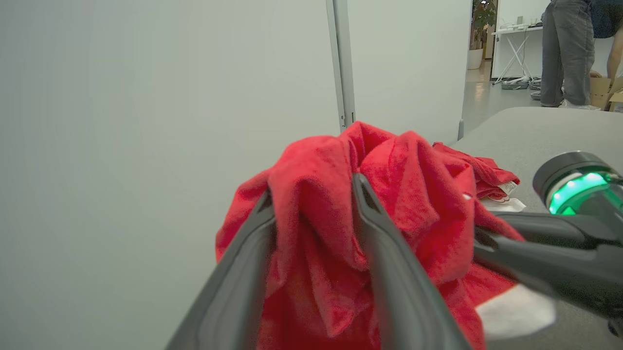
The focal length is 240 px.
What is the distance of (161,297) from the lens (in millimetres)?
521

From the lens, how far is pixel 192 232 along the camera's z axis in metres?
0.535

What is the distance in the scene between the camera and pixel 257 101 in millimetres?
566

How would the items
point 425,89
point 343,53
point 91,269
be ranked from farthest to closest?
point 425,89 > point 343,53 > point 91,269

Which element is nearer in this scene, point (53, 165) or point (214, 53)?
point (53, 165)

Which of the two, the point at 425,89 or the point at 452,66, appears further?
the point at 452,66

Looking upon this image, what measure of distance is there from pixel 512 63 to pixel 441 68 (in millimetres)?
3377

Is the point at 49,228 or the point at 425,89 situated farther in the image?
the point at 425,89

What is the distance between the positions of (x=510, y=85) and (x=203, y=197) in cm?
426.5

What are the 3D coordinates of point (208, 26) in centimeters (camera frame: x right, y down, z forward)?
(-20.1, -27.4, 45.5)

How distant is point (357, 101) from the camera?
799 mm

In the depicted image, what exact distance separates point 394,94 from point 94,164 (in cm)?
90.9

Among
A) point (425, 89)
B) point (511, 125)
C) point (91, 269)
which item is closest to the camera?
point (91, 269)

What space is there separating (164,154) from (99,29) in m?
0.225

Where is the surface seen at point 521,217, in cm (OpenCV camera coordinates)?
(9.4, 2.3, 10.4)

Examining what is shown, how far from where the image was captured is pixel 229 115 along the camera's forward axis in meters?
0.530

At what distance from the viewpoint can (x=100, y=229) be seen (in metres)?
0.422

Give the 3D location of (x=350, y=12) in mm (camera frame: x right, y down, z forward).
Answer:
(111, -446, 679)

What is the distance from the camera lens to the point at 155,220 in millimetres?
480

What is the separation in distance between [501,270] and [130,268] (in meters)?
0.606

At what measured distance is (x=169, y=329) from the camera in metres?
0.531

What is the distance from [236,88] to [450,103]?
3.831 feet

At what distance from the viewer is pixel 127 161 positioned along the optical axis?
42.5 centimetres
